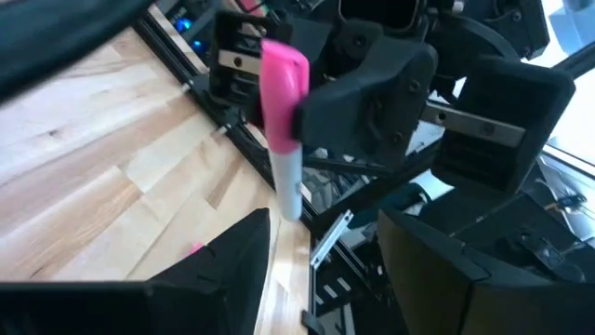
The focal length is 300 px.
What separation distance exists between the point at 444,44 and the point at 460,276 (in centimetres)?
16.7

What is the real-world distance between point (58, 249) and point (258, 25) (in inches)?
9.35

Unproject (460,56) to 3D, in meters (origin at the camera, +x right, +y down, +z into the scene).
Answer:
(0.099, -0.070, 0.184)

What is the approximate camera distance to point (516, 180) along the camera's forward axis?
14.4 cm

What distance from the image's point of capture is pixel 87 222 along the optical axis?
0.903ft

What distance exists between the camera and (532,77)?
131mm

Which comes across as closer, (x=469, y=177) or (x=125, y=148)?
(x=469, y=177)

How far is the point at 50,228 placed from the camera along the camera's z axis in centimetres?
24.6

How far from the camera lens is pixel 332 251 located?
29.05 inches

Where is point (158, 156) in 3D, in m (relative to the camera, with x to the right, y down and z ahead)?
(-0.194, -0.019, 0.412)

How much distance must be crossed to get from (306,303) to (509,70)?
18.76 inches

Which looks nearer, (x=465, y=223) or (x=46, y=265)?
(x=46, y=265)

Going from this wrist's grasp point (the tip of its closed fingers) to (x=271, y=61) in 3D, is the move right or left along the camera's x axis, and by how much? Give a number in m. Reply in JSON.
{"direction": "left", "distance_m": 0.018}

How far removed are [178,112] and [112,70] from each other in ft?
0.389

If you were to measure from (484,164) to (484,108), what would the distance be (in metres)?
0.029

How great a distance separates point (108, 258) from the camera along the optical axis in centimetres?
27.2

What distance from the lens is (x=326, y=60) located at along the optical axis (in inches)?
6.41

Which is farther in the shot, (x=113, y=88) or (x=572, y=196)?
(x=572, y=196)

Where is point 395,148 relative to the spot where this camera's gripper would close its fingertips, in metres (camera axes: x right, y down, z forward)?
(0.037, -0.030, 0.039)

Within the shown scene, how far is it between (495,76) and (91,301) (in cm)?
16.9

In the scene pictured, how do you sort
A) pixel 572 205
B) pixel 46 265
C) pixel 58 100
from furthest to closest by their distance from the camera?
pixel 572 205 → pixel 58 100 → pixel 46 265

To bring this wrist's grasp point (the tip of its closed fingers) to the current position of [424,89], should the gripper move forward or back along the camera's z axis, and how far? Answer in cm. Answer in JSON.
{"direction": "forward", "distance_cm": 2.5}

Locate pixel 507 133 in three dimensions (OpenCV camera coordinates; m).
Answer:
(0.098, -0.017, 0.141)

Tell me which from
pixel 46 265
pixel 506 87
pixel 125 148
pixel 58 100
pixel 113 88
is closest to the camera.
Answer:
pixel 506 87

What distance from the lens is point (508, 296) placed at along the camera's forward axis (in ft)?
0.164

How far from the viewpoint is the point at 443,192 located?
2.846m

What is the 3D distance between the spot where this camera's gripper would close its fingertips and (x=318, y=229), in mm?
609
